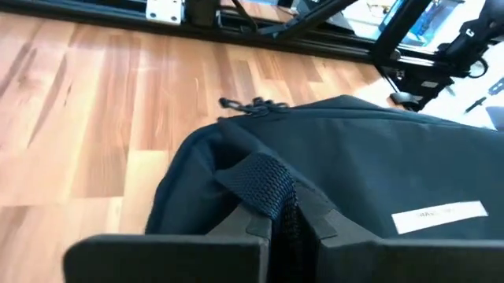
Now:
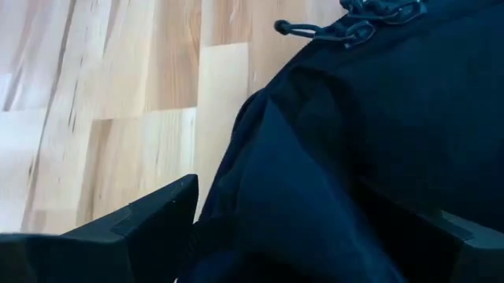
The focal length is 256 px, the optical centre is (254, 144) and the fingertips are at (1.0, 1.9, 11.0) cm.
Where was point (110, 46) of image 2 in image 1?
[37, 141]
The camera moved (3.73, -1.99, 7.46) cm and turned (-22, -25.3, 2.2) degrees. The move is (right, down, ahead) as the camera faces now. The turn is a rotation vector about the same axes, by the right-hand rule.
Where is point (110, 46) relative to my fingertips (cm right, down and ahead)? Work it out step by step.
In image 1: (37, 141)
Lens distortion: small
With the camera's turn undone = (37, 141) rotated by (22, 25.3, -2.2) degrees = (177, 53)
Disparity in x = 177 - 110 = 67 px
Pixels from centre = 177 - 254 = -77 px
Depth = (focal length * move right - pixels from centre * move ahead) / disparity = (256 * 3.73 - (-77) * 7.46) / 67 = (954.88 - (-574.42)) / 67 = 1529.3 / 67 = 22.8 cm
Right of the camera ≈ -13.0 cm
Down from the camera ≈ -8.8 cm
Offset = (right, down, depth) - fingertips = (-13.0, -8.8, 22.8) - (1.0, 1.9, 11.0) = (-14.0, -10.7, 11.8) cm
Between the fingers? no
